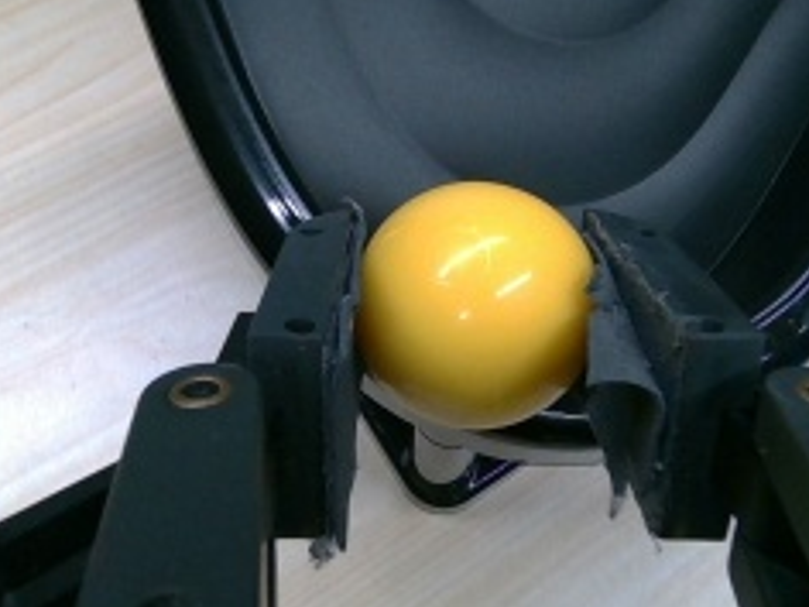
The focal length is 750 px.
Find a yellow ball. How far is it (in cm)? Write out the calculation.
Position in the image: (474, 262)
Endpoints: (464, 428), (483, 181)
Span in pixels = sqrt((483 - 464)**2 + (428 - 181)**2) = 248 px
Physical span ~ 3.2 cm
Distance = focal length * physical span / span in pixels = 750 * 3.2 / 248 = 9.7 cm
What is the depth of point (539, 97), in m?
0.156
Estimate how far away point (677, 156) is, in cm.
15.8
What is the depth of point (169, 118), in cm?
27.1
